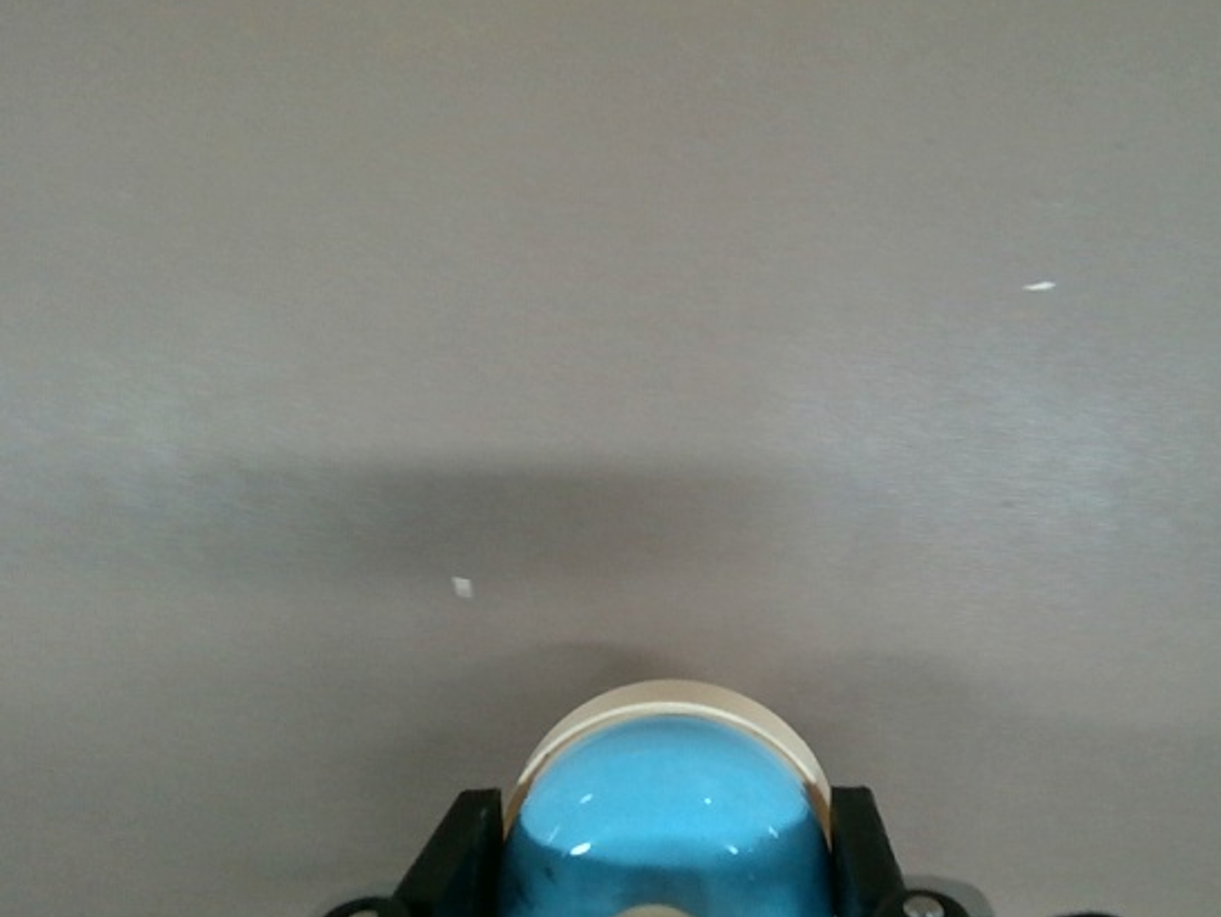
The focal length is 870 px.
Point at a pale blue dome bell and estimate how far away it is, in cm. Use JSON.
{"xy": [667, 911], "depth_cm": 12.2}
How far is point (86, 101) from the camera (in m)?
0.224
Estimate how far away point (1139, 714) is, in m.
0.217
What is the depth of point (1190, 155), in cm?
21.4
